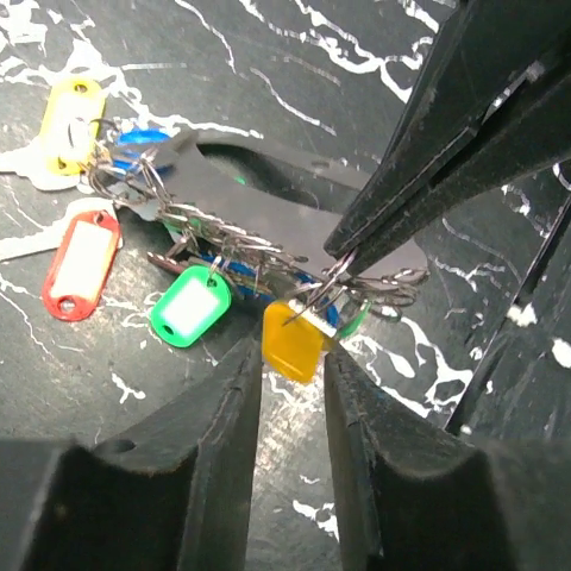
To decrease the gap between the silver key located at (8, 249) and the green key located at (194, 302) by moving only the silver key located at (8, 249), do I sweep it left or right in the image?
right
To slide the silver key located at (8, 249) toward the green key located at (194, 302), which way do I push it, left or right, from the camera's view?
right
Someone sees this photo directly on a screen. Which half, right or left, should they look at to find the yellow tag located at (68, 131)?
left
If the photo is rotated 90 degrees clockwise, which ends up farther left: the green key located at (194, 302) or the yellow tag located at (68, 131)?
the green key
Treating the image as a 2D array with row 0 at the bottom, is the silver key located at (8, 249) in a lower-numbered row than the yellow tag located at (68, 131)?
yes
